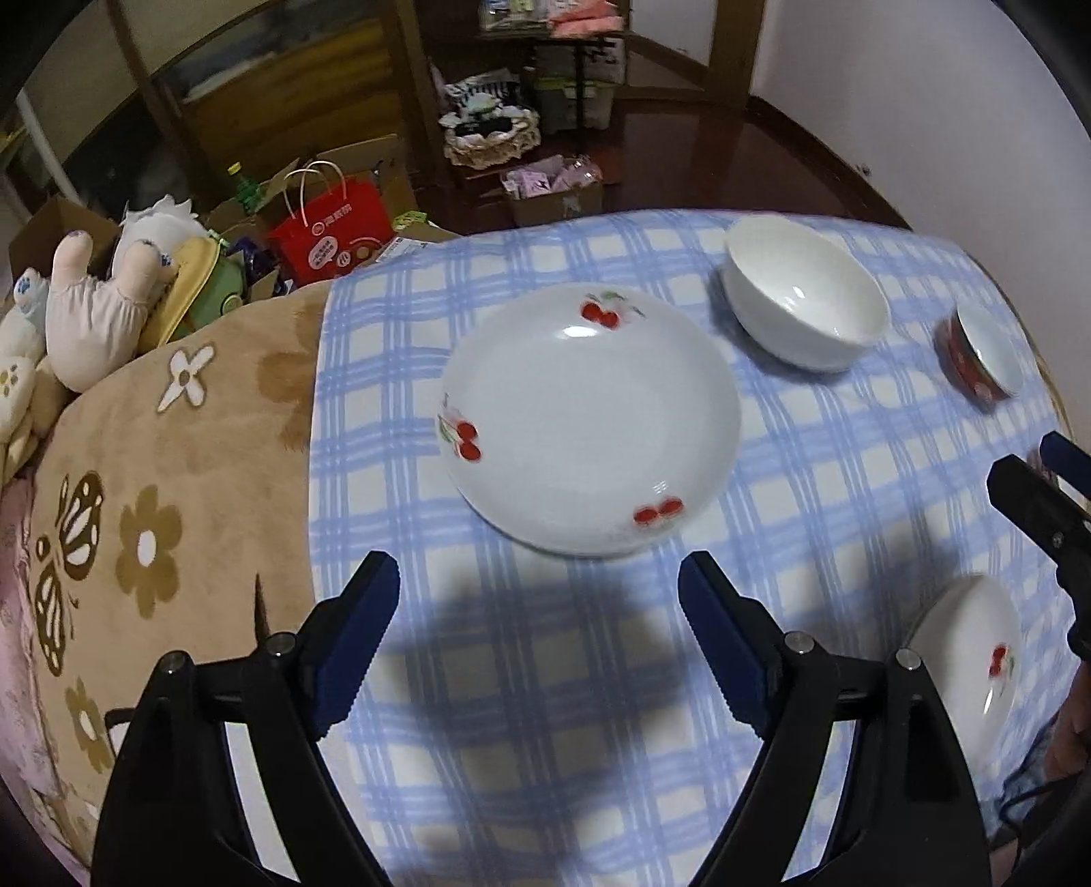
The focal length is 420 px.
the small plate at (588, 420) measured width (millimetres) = 184
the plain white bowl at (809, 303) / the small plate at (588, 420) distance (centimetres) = 21.4
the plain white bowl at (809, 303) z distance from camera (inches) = 11.0
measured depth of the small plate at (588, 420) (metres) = 0.267
